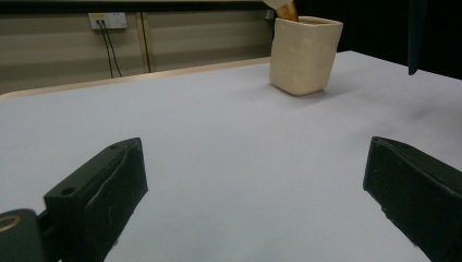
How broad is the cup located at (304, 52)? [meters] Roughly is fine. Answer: 0.10 meters.
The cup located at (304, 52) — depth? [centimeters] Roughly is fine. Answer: 34 centimeters.
